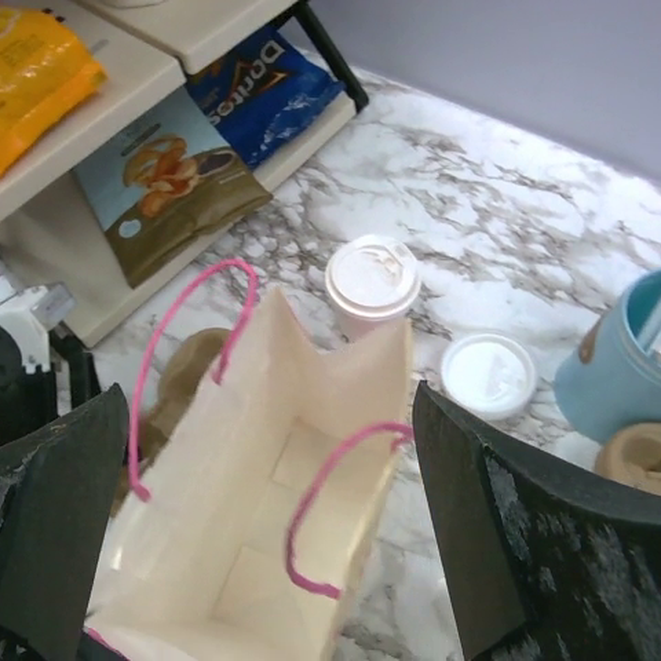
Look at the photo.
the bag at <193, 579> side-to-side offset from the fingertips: Left by 0.064 m
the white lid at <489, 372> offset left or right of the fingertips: Right by 0.207 m
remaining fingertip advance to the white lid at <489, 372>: 0.235 m
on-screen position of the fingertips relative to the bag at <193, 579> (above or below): Above
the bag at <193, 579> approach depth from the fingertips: 0.035 m
